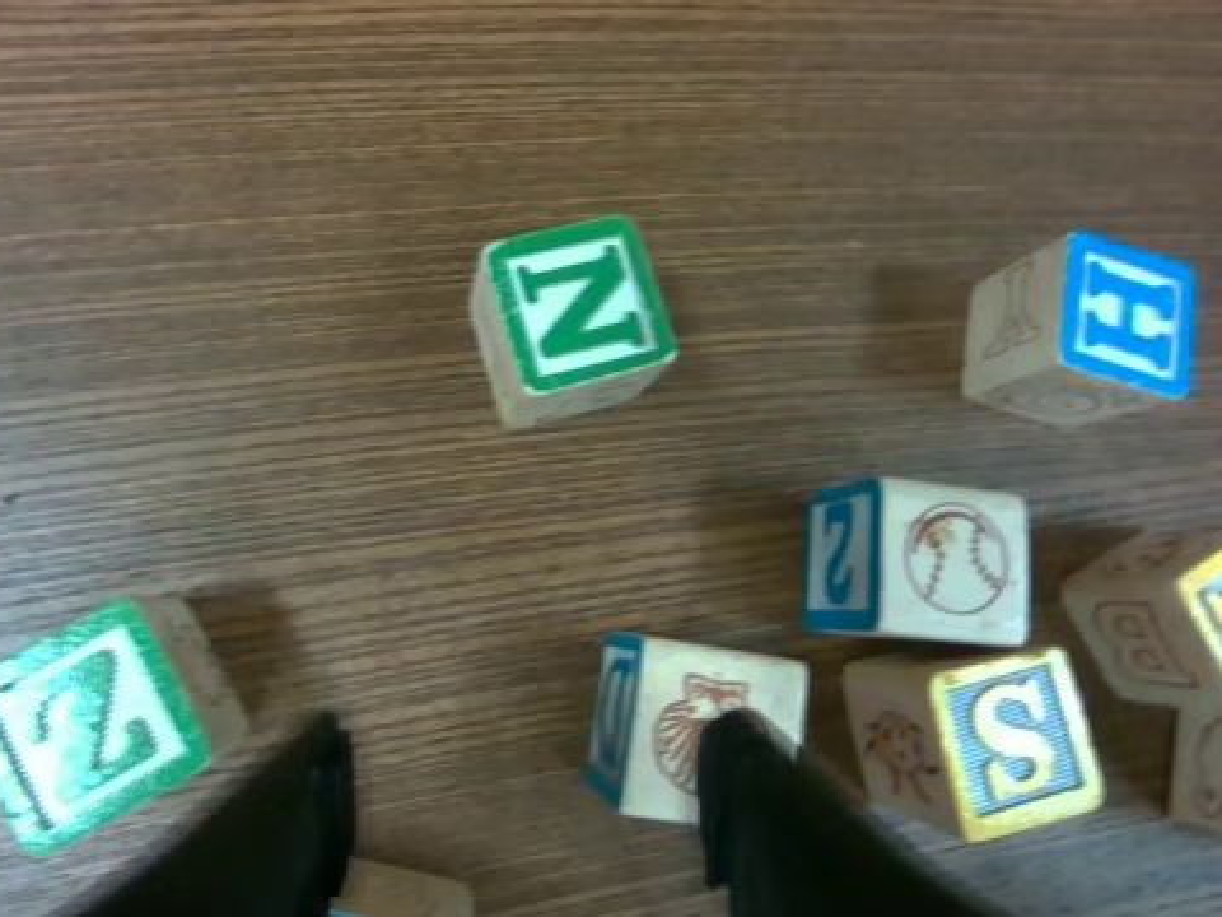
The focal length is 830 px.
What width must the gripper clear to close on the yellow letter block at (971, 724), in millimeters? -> About 42 millimeters.
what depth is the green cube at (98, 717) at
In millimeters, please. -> About 132 millimeters.
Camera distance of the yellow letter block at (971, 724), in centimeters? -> About 14.8 centimeters.
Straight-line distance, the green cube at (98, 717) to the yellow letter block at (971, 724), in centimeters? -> About 15.0 centimeters.
